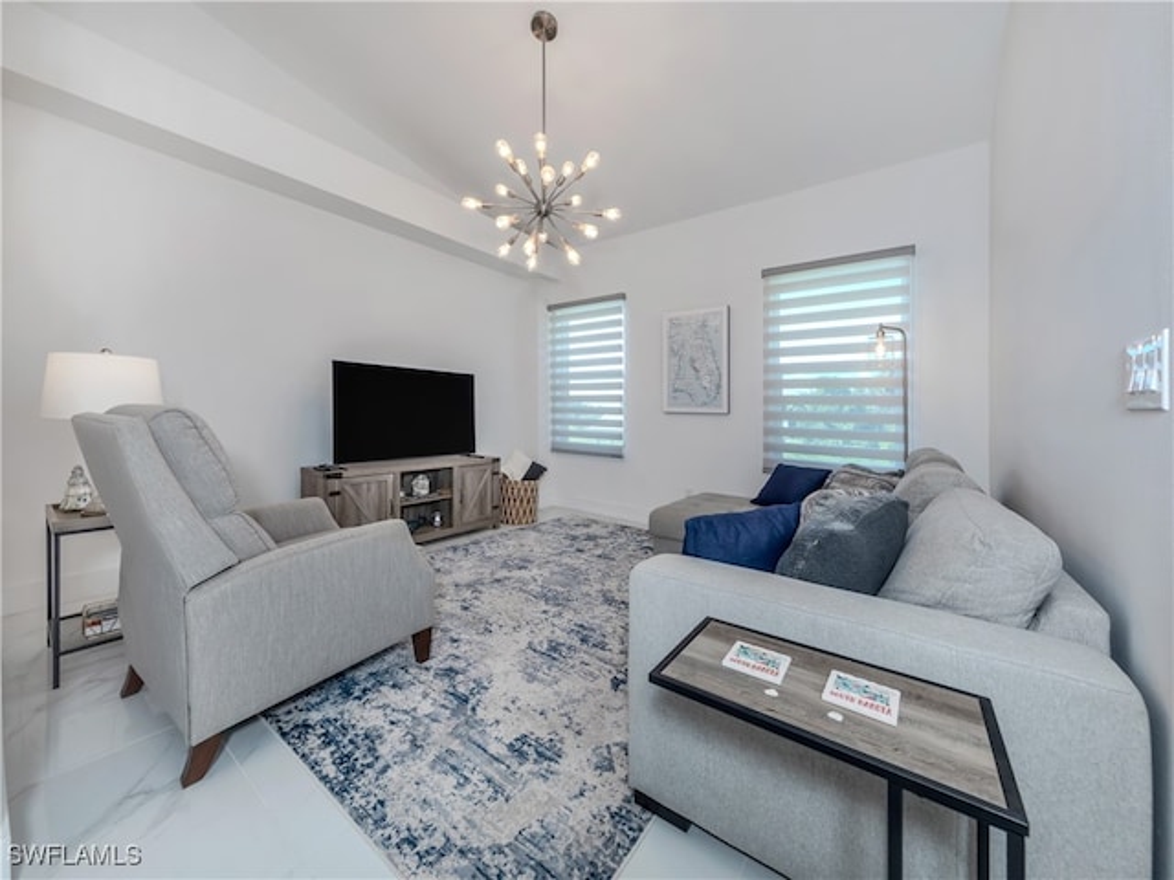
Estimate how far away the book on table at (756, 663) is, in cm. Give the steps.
Edge pixels: (727, 652), (786, 671)
Actual span ≈ 11.9 cm
Span in pixels = √((786 − 727)² + (671 − 652)²) = 62 px
Focal length ≈ 460 px
Depth = focal length × actual span / span in pixels = 460 × 11.9 / 62 = 88.3 cm
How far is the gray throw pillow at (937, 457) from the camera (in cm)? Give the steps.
Edge pixels: (905, 467), (962, 466)
Actual span ≈ 31.0 cm
Span in pixels = √((962 − 905)² + (467 − 466)²) = 57 px
Depth = focal length × actual span / span in pixels = 460 × 31.0 / 57 = 250.2 cm
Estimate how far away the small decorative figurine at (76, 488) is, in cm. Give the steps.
Edge pixels: (81, 465), (66, 511)
Actual span ≈ 21.9 cm
Span in pixels = √((81 − 66)² + (511 − 465)²) = 48 px
Depth = focal length × actual span / span in pixels = 460 × 21.9 / 48 = 209.9 cm
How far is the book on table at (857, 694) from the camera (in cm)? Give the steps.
Edge pixels: (825, 683), (899, 709)
Actual span ≈ 13.1 cm
Span in pixels = √((899 − 825)² + (709 − 683)²) = 78 px
Depth = focal length × actual span / span in pixels = 460 × 13.1 / 78 = 77.3 cm
